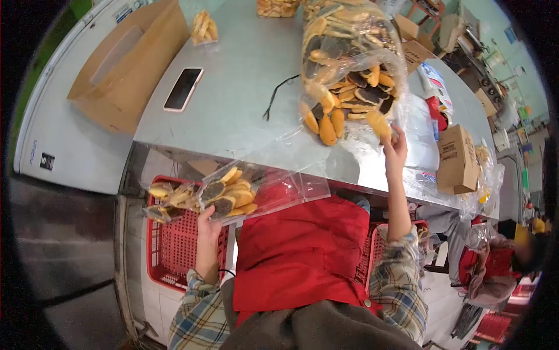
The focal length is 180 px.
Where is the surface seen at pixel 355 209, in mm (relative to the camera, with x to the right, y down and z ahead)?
(256, 111, 591)

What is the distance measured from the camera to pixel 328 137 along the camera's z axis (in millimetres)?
447

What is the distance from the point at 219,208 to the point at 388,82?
0.577 m

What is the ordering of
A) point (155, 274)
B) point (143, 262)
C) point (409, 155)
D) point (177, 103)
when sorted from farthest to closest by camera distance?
1. point (143, 262)
2. point (155, 274)
3. point (409, 155)
4. point (177, 103)

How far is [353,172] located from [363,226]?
0.218m

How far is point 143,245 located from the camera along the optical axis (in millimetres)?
869

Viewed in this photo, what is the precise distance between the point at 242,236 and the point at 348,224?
1.073 feet

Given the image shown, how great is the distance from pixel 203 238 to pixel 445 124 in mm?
930

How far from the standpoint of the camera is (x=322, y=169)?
455mm

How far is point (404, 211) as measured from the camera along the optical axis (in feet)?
1.104

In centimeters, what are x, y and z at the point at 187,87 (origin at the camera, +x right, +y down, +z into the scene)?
(-29.5, -27.9, 44.7)

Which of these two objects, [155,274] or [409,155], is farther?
[155,274]

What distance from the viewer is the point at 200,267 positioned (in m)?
0.372

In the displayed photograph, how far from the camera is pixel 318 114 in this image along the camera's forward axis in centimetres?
44.7

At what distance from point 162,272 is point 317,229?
93.5 centimetres

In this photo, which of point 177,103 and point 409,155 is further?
point 409,155

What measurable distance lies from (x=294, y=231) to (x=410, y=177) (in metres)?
0.413

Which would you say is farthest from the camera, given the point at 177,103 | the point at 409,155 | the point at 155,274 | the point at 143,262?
the point at 143,262

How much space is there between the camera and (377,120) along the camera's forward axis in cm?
37.4

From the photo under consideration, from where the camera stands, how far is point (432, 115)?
502 mm

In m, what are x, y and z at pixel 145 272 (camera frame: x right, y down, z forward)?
(-1.009, 0.690, 0.874)

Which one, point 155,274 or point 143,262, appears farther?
point 143,262

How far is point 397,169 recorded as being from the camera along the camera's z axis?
337 mm
